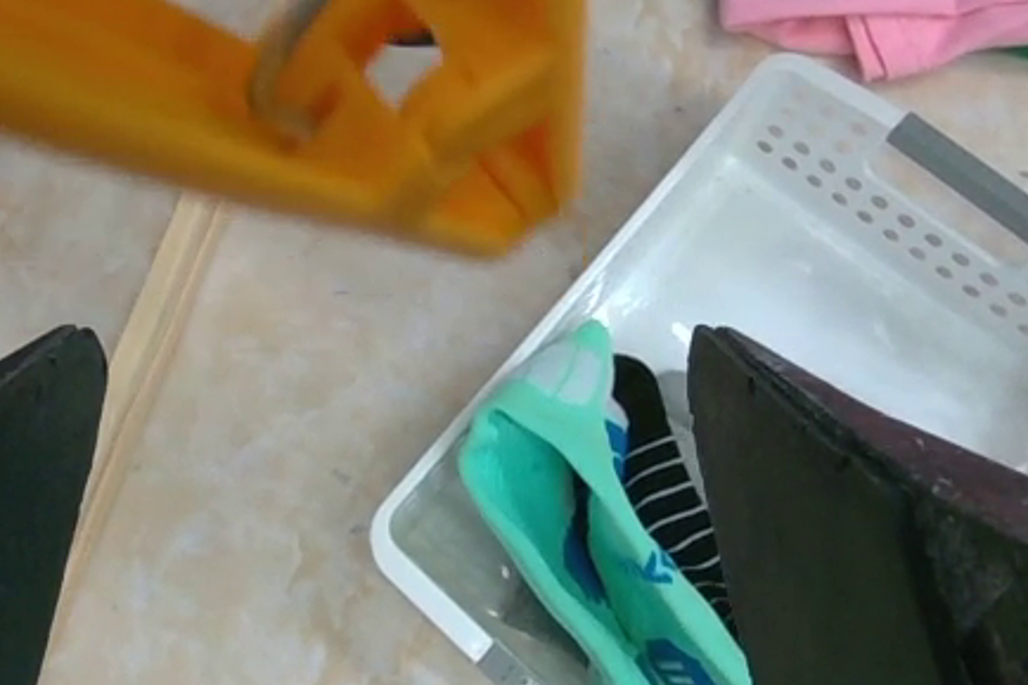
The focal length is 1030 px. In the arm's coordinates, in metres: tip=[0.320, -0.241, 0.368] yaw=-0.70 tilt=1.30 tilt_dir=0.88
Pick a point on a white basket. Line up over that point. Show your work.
White basket: at (830, 235)
Where the gripper would land: (432, 578)
Gap right in the image ≈ 0.206 m
Gap up in the image ≈ 0.165 m
Image right, in the arm's axes = (cos(yaw), sin(yaw)) = (cos(-0.70), sin(-0.70)) = (0.765, -0.644)
Image up, in the arm's axes = (-sin(yaw), cos(yaw)) = (0.644, 0.765)
Move = gap right · image right + gap up · image up = 0.206 · (0.765, -0.644) + 0.165 · (0.644, 0.765) = (0.264, -0.006) m
New position = tip + move = (0.320, -0.241) + (0.264, -0.006) = (0.584, -0.247) m
Length of the move = √(0.264² + (-0.006)²) = 0.264 m
Lined up already (within 0.02 m)? 0.264 ≥ 0.02, so no
